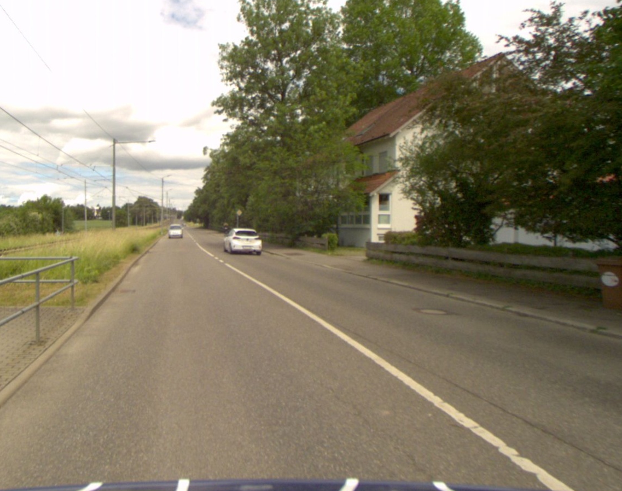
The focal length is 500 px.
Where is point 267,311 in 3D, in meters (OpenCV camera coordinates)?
(-0.93, 1.28, 9.83)

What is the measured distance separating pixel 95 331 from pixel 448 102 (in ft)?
32.2

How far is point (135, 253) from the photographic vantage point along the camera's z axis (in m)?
25.6

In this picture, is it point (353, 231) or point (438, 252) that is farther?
point (353, 231)

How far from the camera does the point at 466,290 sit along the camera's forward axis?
13838mm

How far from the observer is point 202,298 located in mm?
11387

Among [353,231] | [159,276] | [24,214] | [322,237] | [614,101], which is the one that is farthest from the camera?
[24,214]

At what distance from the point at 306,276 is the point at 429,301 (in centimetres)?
546

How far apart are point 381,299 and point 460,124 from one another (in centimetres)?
460

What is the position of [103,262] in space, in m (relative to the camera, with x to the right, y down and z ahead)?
(-6.32, 0.52, 14.12)

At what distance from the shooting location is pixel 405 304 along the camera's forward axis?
455 inches

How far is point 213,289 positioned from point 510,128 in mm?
7440

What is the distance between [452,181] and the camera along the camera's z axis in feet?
48.6

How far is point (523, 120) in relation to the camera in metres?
10.8

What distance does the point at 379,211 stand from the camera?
33553mm

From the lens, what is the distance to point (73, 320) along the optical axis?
7.85m

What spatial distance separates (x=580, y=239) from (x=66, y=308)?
35.1 ft

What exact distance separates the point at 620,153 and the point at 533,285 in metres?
3.94

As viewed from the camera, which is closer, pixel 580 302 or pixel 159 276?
pixel 580 302

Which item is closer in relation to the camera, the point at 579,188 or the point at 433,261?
the point at 579,188

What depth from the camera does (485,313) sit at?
1092 centimetres

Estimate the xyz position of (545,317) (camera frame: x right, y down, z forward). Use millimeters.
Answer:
(3956, 1275, 10332)

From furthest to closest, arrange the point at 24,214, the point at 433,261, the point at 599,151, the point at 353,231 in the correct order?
the point at 24,214, the point at 353,231, the point at 433,261, the point at 599,151
